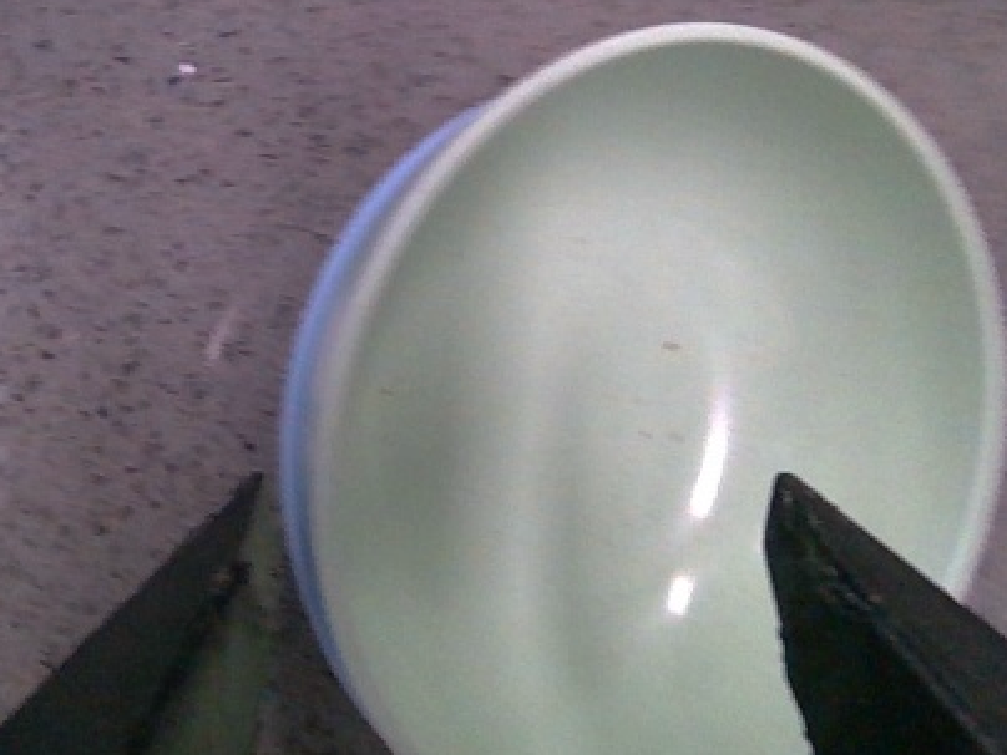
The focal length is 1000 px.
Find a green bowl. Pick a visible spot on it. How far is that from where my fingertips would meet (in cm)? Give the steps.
Where the fingertips would meet: at (498, 502), depth ≈ 10.0 cm
Green bowl: at (686, 272), depth ≈ 22.3 cm
Ahead = object depth - fingertip depth = 22.3 - 10.0 = 12.3 cm
Right of the fingertips ≈ 5.2 cm
Down from the fingertips ≈ -2.4 cm
Total distance = √(ahead² + right² + down²) = √(12.3² + 5.2² + (-2.4)²) = 13.6 cm
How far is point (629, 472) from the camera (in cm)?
22.4
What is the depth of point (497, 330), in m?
0.213
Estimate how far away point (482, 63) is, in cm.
22.9
